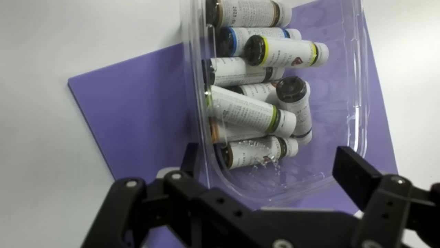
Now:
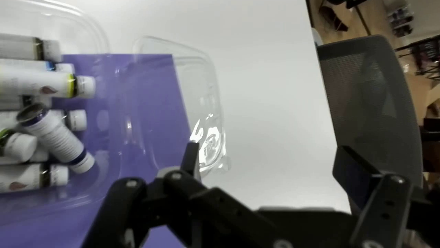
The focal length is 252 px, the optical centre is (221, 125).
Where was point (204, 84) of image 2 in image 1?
[386, 21]
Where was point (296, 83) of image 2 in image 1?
out of view
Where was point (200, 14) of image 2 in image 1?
out of view
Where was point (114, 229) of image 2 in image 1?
on the gripper
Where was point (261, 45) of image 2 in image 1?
out of view
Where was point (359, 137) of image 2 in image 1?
out of view
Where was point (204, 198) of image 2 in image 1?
on the gripper
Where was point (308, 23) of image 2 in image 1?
out of view
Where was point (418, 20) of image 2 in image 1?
out of view
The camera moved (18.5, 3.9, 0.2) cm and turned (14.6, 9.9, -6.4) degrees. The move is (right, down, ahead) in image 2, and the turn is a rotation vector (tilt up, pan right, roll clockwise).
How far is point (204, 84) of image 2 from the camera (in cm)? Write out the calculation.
In image 1: (386, 21)
Lens distortion: small
With the camera's turn undone = (386, 21) rotated by (-14.6, -9.9, 6.4) degrees = (328, 110)
Shift in x = 328 - 204 = 124 px
Pixels from centre = 328 - 221 = 107 px
Depth = (focal length × move right - pixels from centre × move ahead) / shift = (252 × 18.5 - 107 × 0.2) / 124 = (4662 - 21.4) / 124 = 4640.6 / 124 = 37.4 cm
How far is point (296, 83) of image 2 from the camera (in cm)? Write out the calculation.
In image 1: out of view, so can't triangulate
Depth ≈ 50.8 cm
